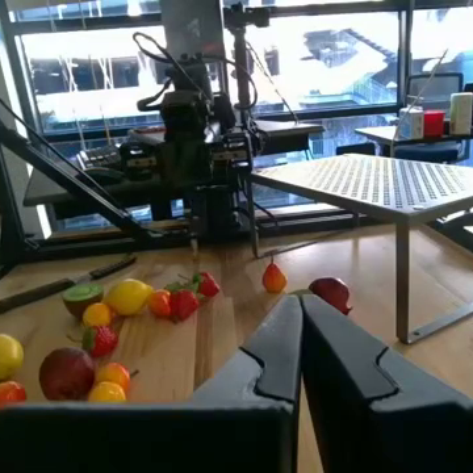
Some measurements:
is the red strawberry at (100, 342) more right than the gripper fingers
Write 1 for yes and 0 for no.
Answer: 0
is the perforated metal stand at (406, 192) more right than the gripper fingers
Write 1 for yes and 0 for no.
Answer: 1
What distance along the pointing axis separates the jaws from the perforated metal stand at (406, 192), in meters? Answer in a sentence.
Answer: For the fingertips to be even with the perforated metal stand at (406, 192), the arm must advance 0.338 m.
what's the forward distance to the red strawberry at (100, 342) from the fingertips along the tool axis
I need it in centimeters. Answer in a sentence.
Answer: In the gripper's forward direction, the gap from the tips to the red strawberry at (100, 342) measures 27.2 cm.
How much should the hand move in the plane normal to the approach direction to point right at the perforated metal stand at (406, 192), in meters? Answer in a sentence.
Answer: The in-plane displacement from the gripper axis to the perforated metal stand at (406, 192) amounts to 0.137 m right and 0.058 m down.
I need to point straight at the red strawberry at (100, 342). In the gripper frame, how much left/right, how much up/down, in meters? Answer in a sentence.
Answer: The alignment correction needed for the red strawberry at (100, 342) in the end effector's frame is 0.179 m left and 0.198 m down.
